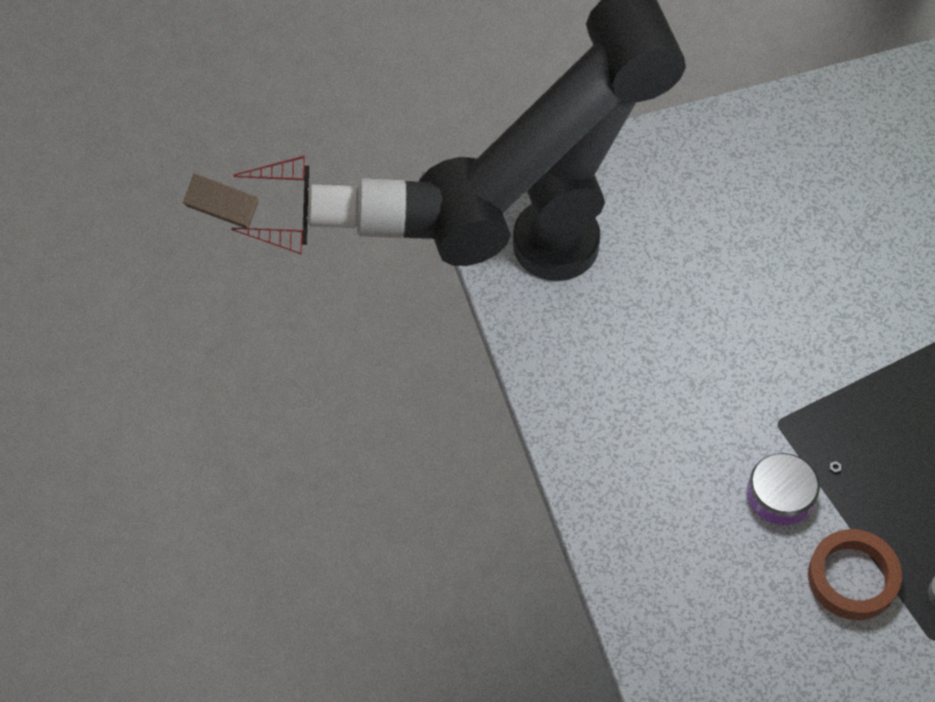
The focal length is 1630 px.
the can at pixel (782, 489) to the box at pixel (221, 201) straight line	0.75 meters.
the box at pixel (221, 201) depth from viewpoint	1.88 meters.
measured depth of the surface at (424, 192)	1.91 meters.
the surface at (637, 39) distance from lens	1.84 meters.
lens-to-can at pixel (782, 489) distance	1.97 meters.
range to the surface at (865, 612)	1.90 meters.
depth reading for the surface at (158, 325)	3.12 meters.
